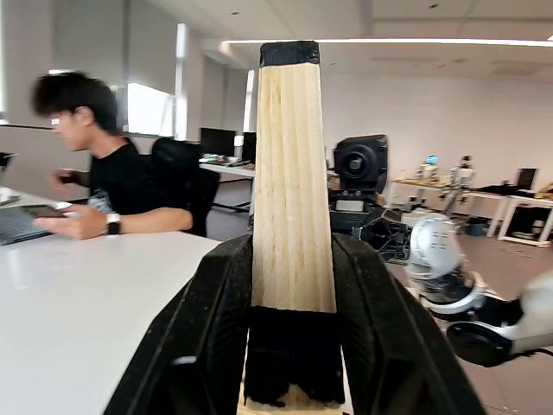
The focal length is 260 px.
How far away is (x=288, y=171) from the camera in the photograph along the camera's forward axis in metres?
0.095

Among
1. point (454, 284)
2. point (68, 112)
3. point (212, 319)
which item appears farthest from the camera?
point (68, 112)

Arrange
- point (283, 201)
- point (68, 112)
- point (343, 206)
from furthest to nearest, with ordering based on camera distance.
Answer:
point (68, 112), point (343, 206), point (283, 201)

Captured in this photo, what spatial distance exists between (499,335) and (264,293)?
0.330 meters

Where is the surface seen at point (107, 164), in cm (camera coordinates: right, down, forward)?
(-59.0, -20.0, 87.7)

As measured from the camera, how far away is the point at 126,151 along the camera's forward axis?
89.1cm

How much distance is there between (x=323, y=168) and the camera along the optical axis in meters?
0.095

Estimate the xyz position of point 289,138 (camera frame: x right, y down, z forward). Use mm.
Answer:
(2, -32, 99)

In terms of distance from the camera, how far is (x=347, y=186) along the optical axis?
211 millimetres

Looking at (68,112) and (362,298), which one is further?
(68,112)

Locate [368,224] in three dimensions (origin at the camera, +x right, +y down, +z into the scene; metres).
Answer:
(0.064, 0.000, 0.197)

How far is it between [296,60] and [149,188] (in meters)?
0.907

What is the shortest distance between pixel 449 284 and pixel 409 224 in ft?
0.303

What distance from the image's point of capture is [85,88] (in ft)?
2.609

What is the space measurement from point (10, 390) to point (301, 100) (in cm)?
46.3

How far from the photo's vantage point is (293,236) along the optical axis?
89 millimetres

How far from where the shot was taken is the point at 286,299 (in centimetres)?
8.3

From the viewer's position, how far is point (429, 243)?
0.260 metres

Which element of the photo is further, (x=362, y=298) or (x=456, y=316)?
(x=456, y=316)

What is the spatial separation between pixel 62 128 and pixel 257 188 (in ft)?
3.343

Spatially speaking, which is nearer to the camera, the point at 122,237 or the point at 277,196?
the point at 277,196

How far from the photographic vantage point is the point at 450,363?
49 millimetres

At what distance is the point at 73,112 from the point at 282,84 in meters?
0.980
